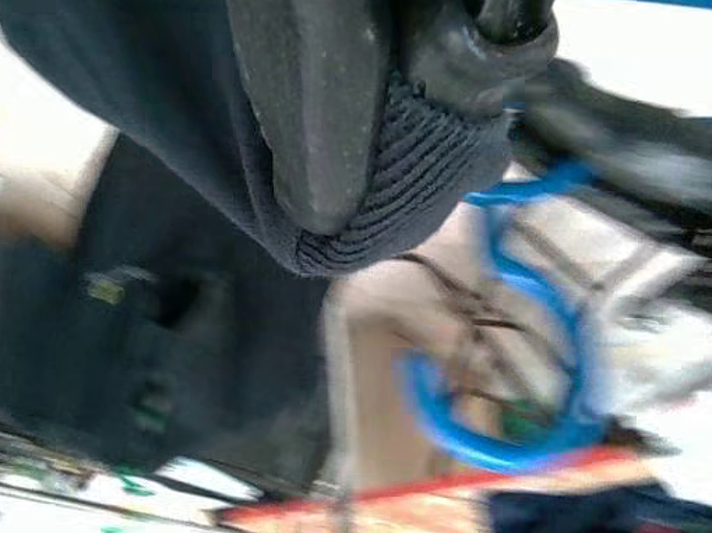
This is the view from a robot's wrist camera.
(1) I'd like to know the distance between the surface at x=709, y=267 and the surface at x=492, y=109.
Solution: 180 millimetres
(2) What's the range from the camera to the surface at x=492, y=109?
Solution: 75 millimetres
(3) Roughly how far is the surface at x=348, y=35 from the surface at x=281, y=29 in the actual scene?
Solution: 11 millimetres
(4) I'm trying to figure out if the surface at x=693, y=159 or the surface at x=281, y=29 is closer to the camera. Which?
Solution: The surface at x=281, y=29
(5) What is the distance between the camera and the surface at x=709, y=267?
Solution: 213 millimetres
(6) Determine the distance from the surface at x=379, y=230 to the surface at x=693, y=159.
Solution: 163 millimetres
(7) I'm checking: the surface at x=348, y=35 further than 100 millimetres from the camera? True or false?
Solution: False
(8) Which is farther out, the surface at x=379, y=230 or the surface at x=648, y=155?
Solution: The surface at x=648, y=155
